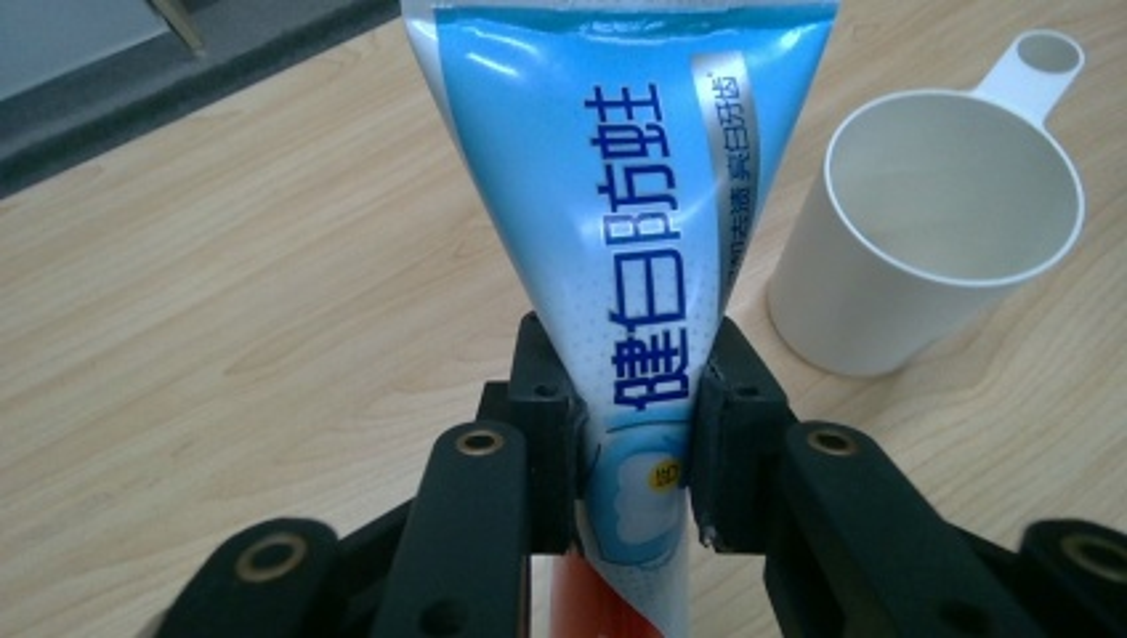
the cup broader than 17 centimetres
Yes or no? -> no
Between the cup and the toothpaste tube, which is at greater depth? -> the cup
